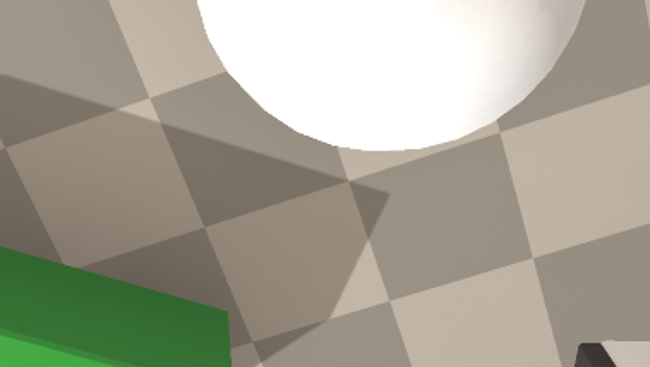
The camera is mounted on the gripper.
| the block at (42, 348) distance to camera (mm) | 199 |
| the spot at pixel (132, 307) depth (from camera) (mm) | 223 |
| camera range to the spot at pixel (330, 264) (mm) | 236 |
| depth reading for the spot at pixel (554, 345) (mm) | 256 |
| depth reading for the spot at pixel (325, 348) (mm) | 248 |
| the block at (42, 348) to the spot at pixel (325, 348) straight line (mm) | 77 |
